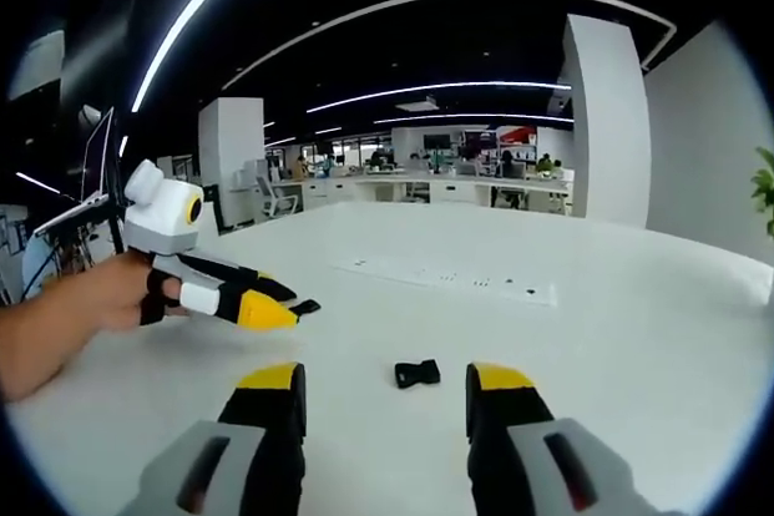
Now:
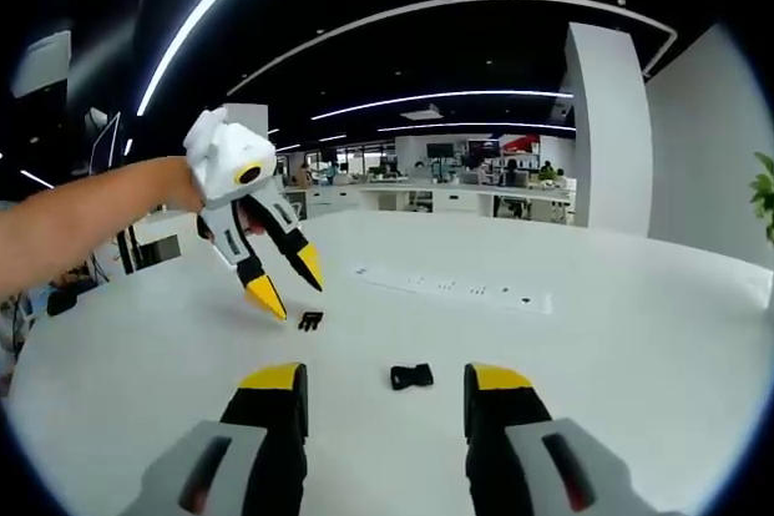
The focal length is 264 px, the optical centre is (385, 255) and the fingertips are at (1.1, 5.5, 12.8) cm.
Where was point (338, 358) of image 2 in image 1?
[338, 353]
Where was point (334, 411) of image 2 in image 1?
[335, 411]
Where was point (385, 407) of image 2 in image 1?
[388, 404]
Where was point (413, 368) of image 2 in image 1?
[418, 364]
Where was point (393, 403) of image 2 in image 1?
[396, 400]
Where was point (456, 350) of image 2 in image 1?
[461, 344]
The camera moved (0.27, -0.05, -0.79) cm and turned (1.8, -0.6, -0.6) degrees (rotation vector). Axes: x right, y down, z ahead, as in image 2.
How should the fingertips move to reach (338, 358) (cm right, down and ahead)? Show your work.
Same point in image 1: (338, 353)
Lens distortion: small
Without the rotation = (338, 353) rotated by (-1.8, 0.6, 0.6) degrees = (339, 362)
Disparity in y = 362 − 358 = 4 px, too small to triangulate
Depth by eye ≈ 20.2 cm
Right of the camera ≈ -3.8 cm
Down from the camera ≈ 8.4 cm
From the fingertips = (right, down, depth) − fingertips = (-3.8, 8.4, 20.2) − (1.1, 5.5, 12.8) = (-4.9, 2.9, 7.4) cm
Between the fingers? no
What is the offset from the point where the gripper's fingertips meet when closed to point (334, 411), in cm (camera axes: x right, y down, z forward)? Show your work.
Same point in image 1: (335, 411)
Lens distortion: too large to triangulate
Depth by eye ≈ 14.8 cm
Right of the camera ≈ -3.3 cm
Down from the camera ≈ 10.2 cm
From the fingertips = (right, down, depth) − fingertips = (-3.3, 10.2, 14.8) − (1.1, 5.5, 12.8) = (-4.4, 4.7, 2.0) cm
Between the fingers? no
